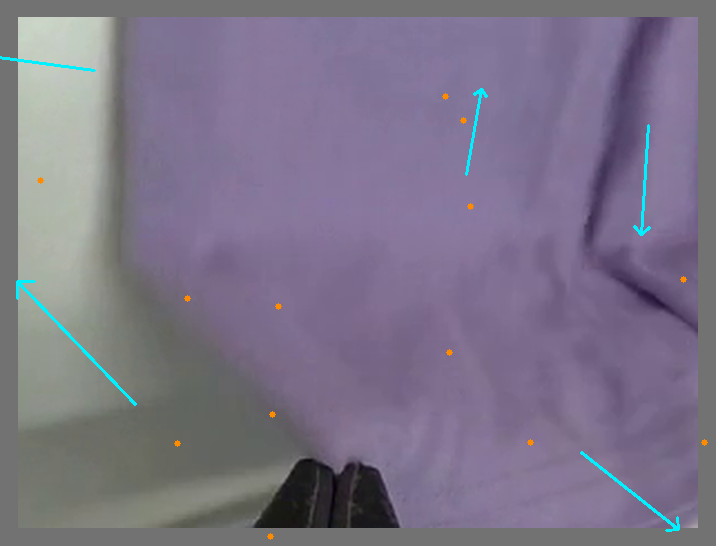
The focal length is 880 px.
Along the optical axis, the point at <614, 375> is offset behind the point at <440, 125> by 3.1 cm.
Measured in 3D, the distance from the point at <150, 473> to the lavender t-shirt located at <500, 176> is 11.3 cm.
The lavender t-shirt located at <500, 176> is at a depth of 22.4 cm.
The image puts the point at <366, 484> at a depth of 12.7 cm.
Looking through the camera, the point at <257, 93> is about 18.2 cm away.
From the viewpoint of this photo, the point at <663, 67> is 23.9 cm away.
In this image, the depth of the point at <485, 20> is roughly 20.5 cm.
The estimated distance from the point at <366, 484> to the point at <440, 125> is 10.6 cm.
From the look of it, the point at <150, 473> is 20.7 cm from the camera.
